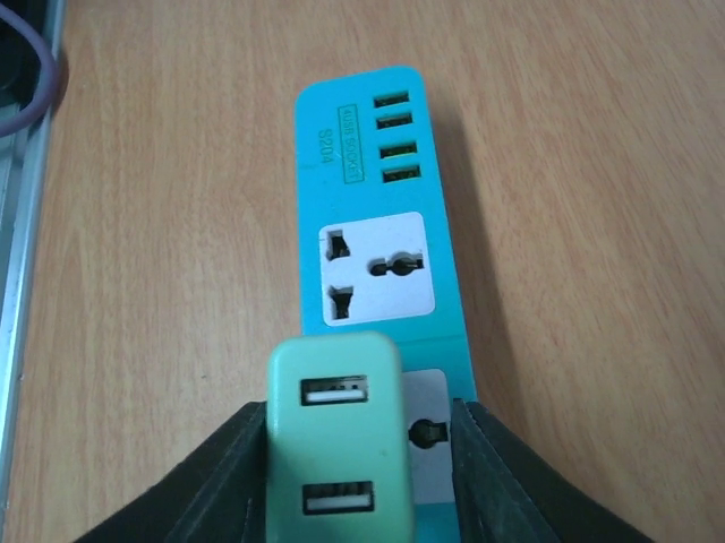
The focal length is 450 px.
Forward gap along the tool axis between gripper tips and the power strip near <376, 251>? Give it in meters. About 0.057 meters along the axis.
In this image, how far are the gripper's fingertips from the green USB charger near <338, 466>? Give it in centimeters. Around 1.9 centimeters to the green USB charger near <338, 466>.
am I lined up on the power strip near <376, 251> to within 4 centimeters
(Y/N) Y
